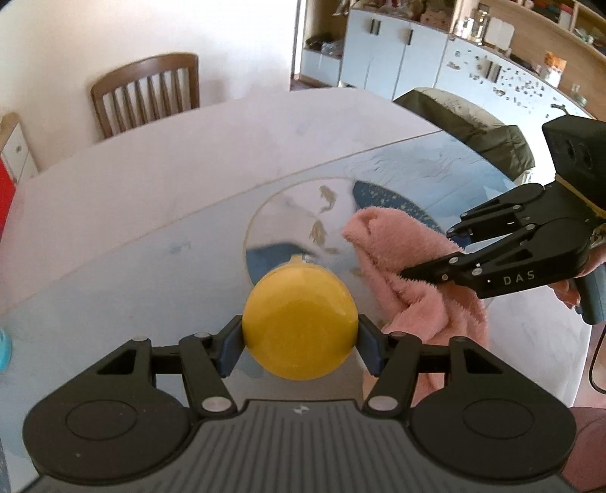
> Can you tell if the table at (151, 182) is closer to the camera than the pink cloth at (423, 306)?
Nope.
> Which of point (513, 314) and point (543, 237) is the camera farther from?
Point (513, 314).
> Figure out the depth difference between point (366, 38) and the closer point (359, 372)
62.8 inches.
> what is distance of point (241, 56) to the camera
39.6 inches.
